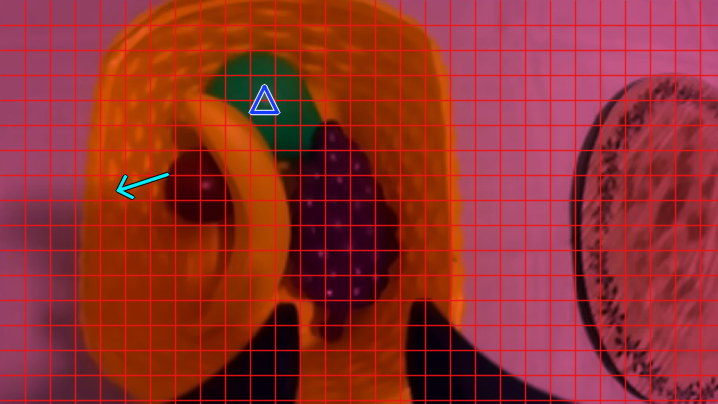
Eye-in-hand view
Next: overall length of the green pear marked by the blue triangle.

~2.7 in

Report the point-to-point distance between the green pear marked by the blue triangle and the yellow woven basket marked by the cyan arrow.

~3.9 in

